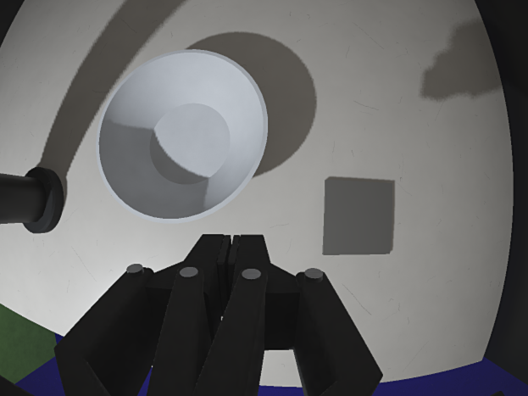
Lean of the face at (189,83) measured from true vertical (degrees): 37
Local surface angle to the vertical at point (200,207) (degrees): 30
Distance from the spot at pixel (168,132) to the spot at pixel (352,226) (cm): 23
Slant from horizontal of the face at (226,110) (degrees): 51
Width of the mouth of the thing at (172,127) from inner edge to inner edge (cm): 16
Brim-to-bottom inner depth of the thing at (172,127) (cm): 5
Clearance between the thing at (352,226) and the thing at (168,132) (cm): 8
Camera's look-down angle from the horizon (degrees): 87
